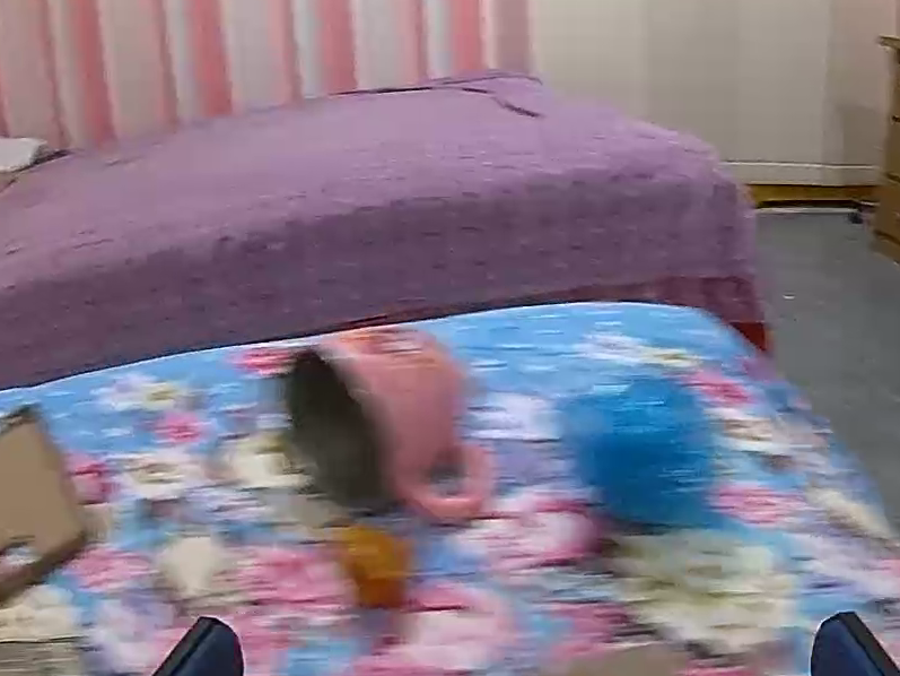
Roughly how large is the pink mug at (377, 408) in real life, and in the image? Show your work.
Physical size ≈ 7.7 cm
Edges: (352, 332), (409, 506)
Size in the image = sqrt((409 - 352)^2 + (506 - 332)^2) = 183 px
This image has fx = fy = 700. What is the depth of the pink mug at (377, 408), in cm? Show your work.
Depth = focal length * physical size / size in the image = 700 * 7.7 / 183 = 29.5 cm
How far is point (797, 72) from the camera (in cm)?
223.5
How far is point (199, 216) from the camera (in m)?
0.895
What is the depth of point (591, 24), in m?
2.029
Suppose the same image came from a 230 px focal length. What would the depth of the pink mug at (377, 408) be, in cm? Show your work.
Depth = focal length * physical size / size in the image = 230 * 7.7 / 183 = 9.7 cm
